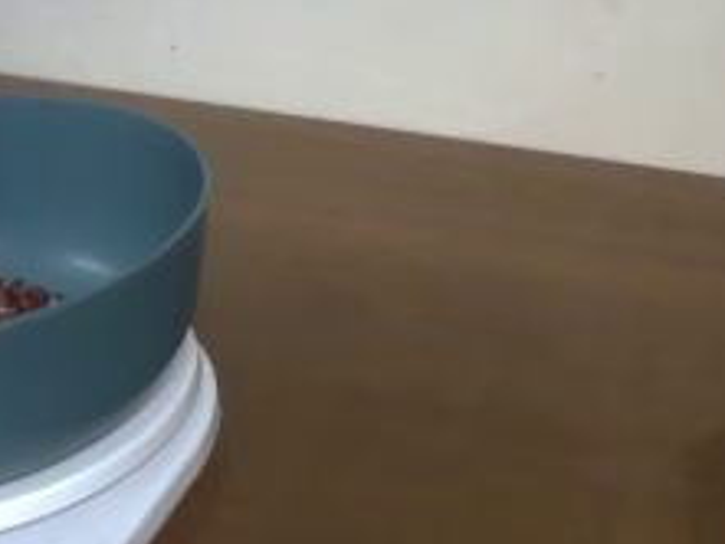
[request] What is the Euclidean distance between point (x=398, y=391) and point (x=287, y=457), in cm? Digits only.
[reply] 5.6
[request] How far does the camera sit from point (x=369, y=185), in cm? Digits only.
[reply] 59.1
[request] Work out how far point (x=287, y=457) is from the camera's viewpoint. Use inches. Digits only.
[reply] 15.4
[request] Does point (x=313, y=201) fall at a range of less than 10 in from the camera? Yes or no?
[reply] No
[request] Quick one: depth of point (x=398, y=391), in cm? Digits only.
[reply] 42.5
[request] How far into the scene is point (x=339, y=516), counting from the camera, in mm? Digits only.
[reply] 364
